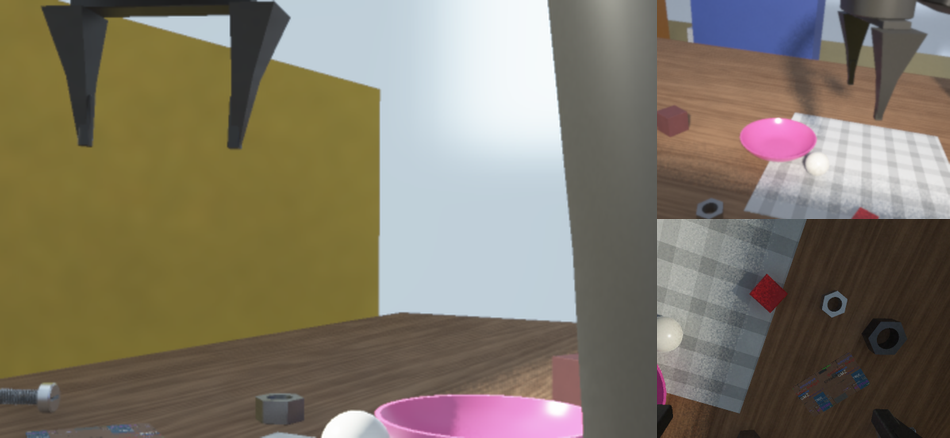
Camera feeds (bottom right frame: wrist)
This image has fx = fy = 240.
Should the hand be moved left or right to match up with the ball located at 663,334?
Left
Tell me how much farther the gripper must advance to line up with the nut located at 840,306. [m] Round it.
About 0.18m
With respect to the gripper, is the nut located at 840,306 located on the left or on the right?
Right
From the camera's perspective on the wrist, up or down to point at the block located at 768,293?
Up
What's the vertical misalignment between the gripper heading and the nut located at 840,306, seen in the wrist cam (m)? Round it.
Up: 0.01m
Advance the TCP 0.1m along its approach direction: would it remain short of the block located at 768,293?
Yes
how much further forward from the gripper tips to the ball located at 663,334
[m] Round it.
About 0.15m
